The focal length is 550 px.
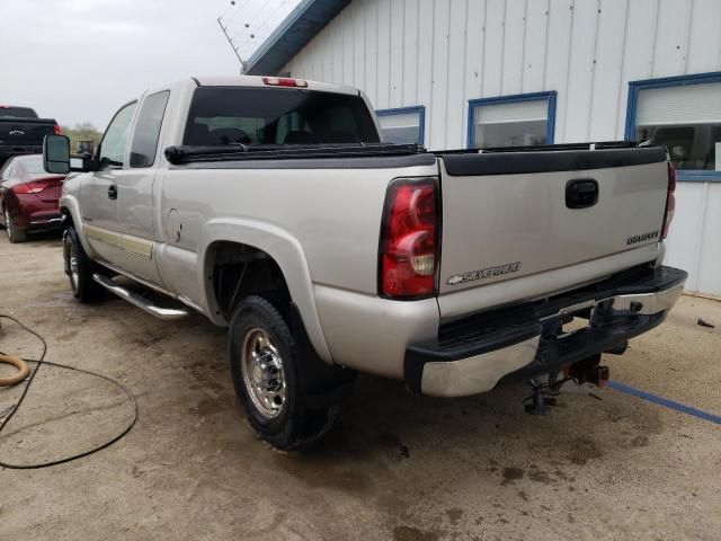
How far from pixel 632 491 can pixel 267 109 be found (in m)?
3.28

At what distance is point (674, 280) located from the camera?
120 inches

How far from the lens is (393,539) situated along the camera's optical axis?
7.72 feet

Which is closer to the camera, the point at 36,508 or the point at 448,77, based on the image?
the point at 36,508

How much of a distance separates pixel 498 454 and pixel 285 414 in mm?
1188

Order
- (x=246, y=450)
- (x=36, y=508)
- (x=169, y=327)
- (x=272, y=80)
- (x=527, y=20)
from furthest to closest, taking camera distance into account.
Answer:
(x=527, y=20) > (x=169, y=327) > (x=272, y=80) > (x=246, y=450) > (x=36, y=508)

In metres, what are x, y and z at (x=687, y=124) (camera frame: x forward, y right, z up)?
(6.01, 3.56, 1.59)

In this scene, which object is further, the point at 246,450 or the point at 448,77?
the point at 448,77

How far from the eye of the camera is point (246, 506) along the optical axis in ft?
8.47

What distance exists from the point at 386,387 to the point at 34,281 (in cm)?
580

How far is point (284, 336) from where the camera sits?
2.69m

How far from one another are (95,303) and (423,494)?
4.83 m

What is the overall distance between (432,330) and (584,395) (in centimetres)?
207

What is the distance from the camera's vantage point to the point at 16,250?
32.7 feet

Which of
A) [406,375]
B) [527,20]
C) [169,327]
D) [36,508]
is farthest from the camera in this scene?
[527,20]

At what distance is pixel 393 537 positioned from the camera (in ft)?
7.76

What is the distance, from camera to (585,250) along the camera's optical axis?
8.96 ft

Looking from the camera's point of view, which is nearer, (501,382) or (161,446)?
(501,382)

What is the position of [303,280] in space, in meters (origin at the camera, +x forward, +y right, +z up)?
(2.49, -0.26, -0.04)

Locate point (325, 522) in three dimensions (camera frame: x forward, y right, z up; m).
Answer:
(2.46, -0.16, -1.12)

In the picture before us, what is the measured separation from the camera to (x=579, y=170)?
2562mm

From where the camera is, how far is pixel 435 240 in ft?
7.06

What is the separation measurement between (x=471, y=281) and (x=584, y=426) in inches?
63.9
